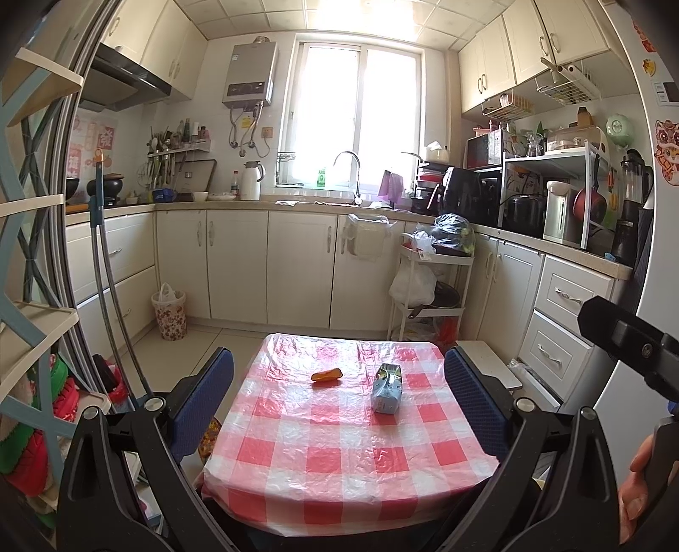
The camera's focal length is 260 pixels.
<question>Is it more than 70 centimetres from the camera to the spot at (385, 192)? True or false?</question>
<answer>True</answer>
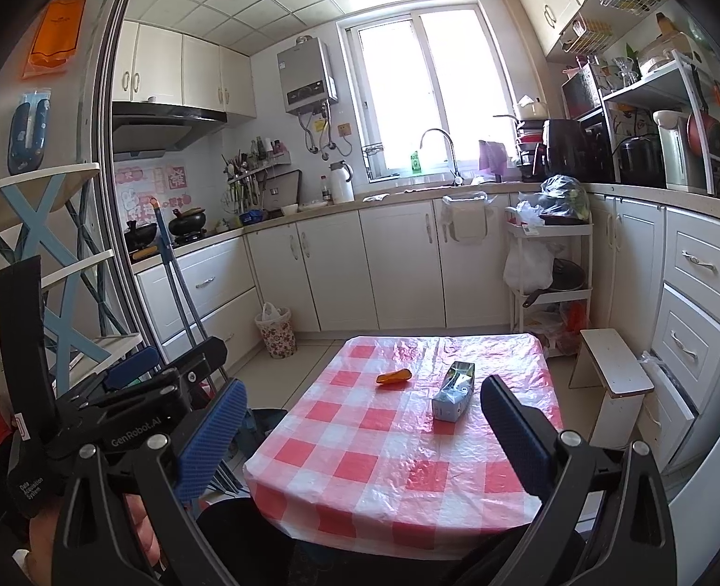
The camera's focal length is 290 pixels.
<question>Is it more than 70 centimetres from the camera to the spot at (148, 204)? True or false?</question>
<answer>True</answer>
